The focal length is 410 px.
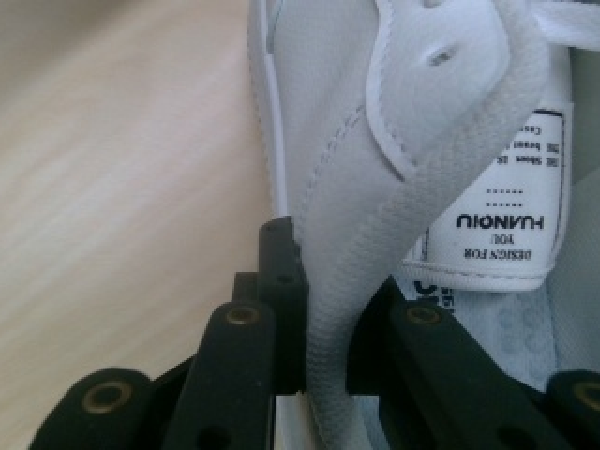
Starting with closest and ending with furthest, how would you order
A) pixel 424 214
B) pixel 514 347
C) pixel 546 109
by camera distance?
pixel 424 214
pixel 546 109
pixel 514 347

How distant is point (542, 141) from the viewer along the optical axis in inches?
6.78

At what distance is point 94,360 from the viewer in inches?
7.38

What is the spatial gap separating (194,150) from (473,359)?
158 mm

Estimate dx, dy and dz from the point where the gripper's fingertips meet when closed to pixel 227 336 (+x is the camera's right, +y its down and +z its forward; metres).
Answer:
(-0.013, 0.011, -0.047)

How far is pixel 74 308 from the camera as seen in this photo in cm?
18.5

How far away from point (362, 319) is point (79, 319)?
0.16 m

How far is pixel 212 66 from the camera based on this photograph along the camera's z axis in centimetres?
19.0

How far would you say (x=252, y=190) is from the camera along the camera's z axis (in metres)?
0.20

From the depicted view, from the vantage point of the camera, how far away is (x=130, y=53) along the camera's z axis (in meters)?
0.18

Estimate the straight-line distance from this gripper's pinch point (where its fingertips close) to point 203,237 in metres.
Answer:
0.09

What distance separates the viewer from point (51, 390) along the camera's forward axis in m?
0.19

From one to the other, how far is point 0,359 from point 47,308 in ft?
0.11

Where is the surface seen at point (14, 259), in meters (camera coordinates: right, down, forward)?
(-0.135, 0.016, 0.181)

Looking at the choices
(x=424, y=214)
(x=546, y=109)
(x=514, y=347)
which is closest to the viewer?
(x=424, y=214)

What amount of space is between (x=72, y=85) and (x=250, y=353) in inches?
6.95

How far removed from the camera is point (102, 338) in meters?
0.19

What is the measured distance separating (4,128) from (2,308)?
0.278 ft

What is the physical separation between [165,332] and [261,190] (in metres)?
0.08

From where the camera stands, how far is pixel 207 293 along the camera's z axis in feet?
0.64

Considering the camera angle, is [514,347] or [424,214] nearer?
[424,214]

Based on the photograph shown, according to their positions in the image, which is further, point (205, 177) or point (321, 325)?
point (205, 177)

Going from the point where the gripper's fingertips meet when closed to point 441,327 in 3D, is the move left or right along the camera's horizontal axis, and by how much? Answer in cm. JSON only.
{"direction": "right", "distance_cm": 2.4}

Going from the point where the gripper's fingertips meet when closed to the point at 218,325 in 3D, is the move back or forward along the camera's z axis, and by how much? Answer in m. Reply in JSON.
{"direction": "back", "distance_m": 0.045}

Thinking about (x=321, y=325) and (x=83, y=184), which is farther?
(x=83, y=184)

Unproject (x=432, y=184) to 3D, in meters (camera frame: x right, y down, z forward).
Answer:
(0.023, -0.007, 0.074)

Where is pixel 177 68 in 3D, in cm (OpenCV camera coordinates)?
(-5.8, -7.4, 18.8)
